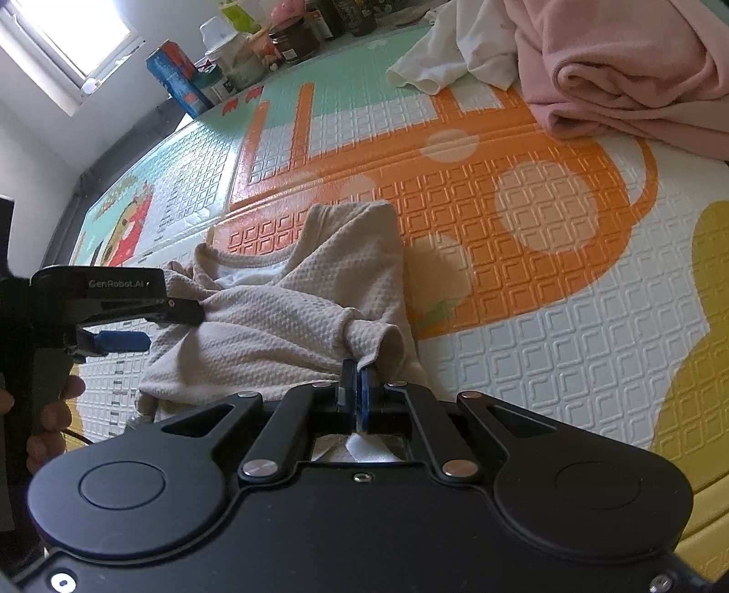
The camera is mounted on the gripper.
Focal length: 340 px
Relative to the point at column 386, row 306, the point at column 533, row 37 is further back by 1.1 in.
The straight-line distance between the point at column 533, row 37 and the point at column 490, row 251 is 8.1 in.
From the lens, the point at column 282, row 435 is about 2.6 in away.
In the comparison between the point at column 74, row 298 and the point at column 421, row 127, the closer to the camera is the point at column 74, row 298.
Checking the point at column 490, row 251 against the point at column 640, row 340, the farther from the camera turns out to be the point at column 490, row 251.
